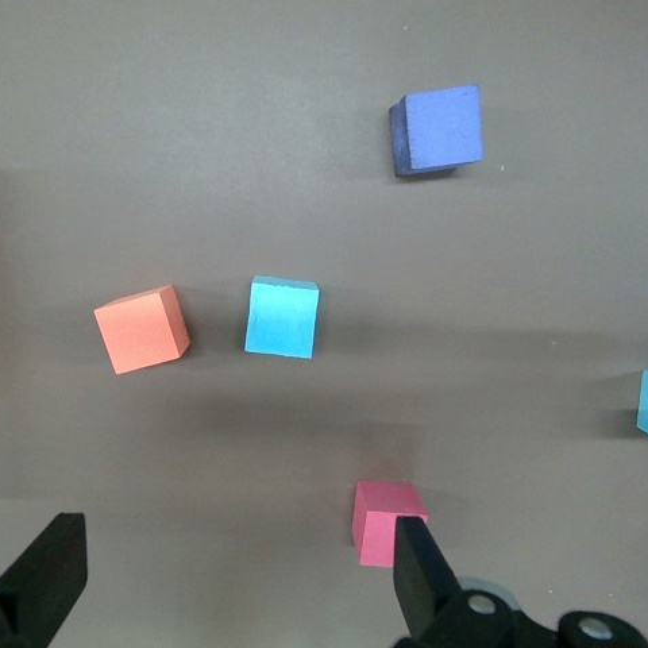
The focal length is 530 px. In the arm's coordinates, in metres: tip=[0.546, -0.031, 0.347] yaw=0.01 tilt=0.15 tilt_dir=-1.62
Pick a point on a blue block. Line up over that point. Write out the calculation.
Blue block: pixel (438, 122)
Going straight down, the gripper lands at: (265, 322)
Offset right in the picture: about 0.142 m
Offset up in the picture: about 0.160 m
Picture right, in the arm's axes = (cos(yaw), sin(yaw)) = (cos(0.01), sin(0.01)) = (1.000, 0.010)
Picture up, in the arm's axes = (-sin(yaw), cos(yaw)) = (-0.010, 1.000)
Move = offset right * picture right + offset up * picture up = 0.142 * (1.000, 0.010) + 0.160 * (-0.010, 1.000) = (0.140, 0.161) m
Target = tip + move = (0.546, -0.031) + (0.140, 0.161) = (0.686, 0.130) m
Length of the move = sqrt(0.140^2 + 0.161^2) = 0.213 m
Lined up before moving (within 0.02 m)? 0.213 >= 0.02, so no
